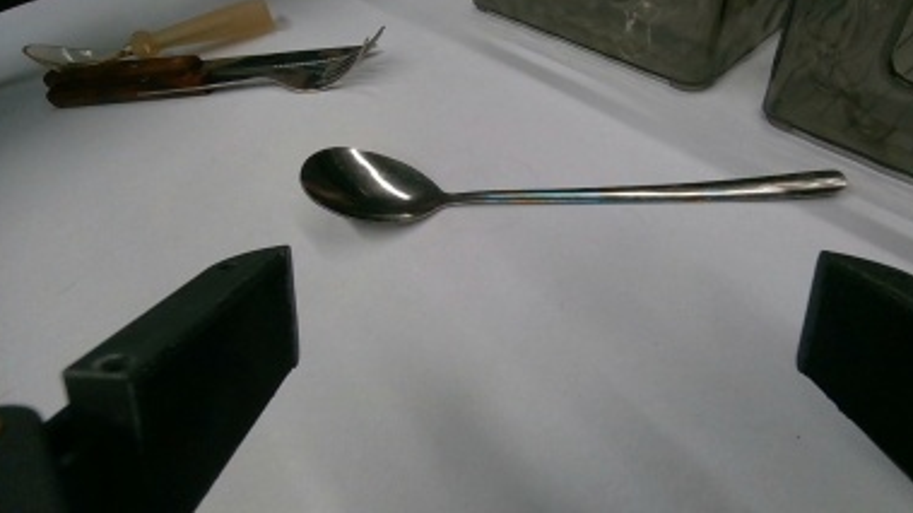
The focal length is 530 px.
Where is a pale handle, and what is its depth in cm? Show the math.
Location: (237, 22)
Edge pixels: (131, 48), (268, 13)
Size in the image = √((268 - 131)² + (48 - 13)²) = 141 px
Actual size ≈ 8.3 cm
Depth = focal length · actual size / size in the image = 530 · 8.3 / 141 = 31.2 cm
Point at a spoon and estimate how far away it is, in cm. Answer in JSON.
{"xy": [367, 186], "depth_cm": 18.7}
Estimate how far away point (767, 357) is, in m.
0.134
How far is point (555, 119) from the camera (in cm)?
21.5
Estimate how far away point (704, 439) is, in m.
0.124
